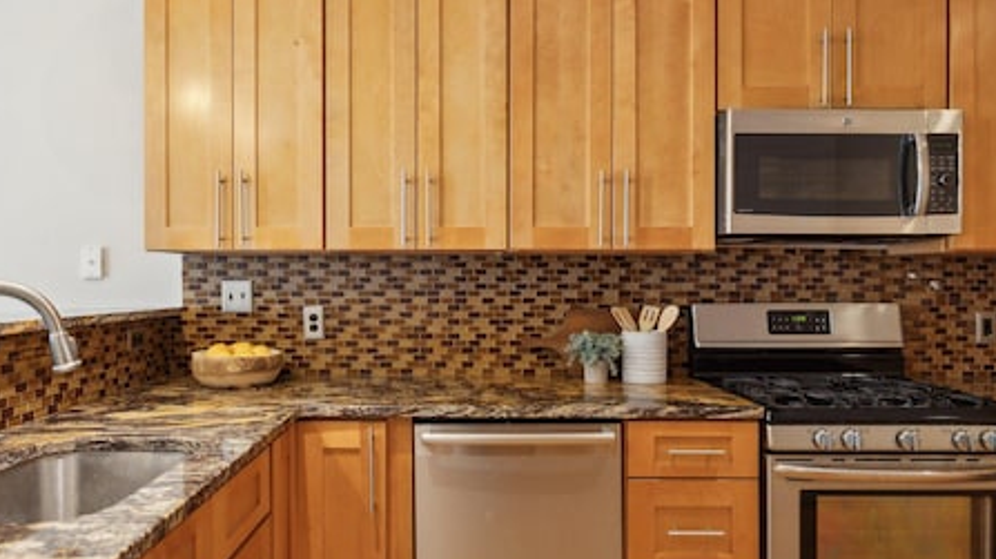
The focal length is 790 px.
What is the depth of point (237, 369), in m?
2.373
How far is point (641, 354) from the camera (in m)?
2.473
